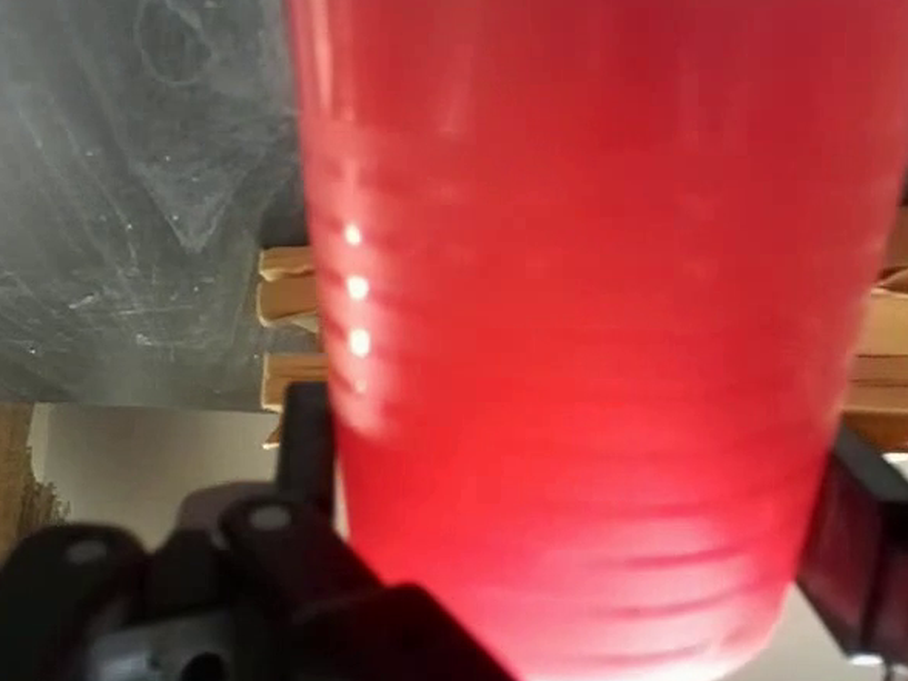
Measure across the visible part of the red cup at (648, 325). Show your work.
Physical size ≈ 6.0 cm
Endpoints: (322, 325), (859, 325)
Apparent size = 859 - 322 = 537 px
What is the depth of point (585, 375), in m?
0.115
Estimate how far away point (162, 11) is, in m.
0.202
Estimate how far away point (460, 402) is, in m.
0.122
